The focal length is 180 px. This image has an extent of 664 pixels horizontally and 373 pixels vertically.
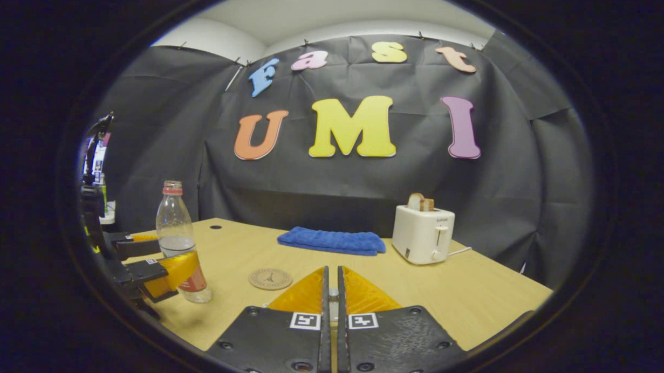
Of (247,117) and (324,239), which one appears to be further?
(247,117)

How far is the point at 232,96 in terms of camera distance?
2.936ft

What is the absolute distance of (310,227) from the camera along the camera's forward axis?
76.2 centimetres

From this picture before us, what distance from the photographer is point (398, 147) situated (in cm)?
65.4

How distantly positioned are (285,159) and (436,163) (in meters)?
0.650

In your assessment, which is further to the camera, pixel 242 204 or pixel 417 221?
pixel 242 204

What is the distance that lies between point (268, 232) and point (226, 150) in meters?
0.558

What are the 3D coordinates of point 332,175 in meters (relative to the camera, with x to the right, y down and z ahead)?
(0.003, -0.051, 0.734)

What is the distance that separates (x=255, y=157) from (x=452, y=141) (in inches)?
34.92

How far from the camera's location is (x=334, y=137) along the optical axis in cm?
74.3

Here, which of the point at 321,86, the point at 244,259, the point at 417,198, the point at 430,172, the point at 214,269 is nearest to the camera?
the point at 214,269

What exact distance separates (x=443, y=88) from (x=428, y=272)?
0.846 meters

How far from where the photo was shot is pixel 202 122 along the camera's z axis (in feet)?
2.710

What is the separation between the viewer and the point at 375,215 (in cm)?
69.3

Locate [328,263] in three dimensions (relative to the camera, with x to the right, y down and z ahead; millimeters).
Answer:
(-10, 233, 440)

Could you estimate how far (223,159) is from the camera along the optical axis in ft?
2.686

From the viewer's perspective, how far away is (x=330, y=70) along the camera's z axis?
0.772 meters

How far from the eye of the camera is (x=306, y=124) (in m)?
0.791

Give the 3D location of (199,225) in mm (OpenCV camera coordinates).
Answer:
(-626, 187, 648)

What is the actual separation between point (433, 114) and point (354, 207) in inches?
22.37

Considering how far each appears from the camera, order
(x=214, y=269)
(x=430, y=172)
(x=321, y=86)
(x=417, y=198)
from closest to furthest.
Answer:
(x=214, y=269)
(x=417, y=198)
(x=430, y=172)
(x=321, y=86)

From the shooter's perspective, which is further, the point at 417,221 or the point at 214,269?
the point at 417,221

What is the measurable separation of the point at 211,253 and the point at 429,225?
0.609 m
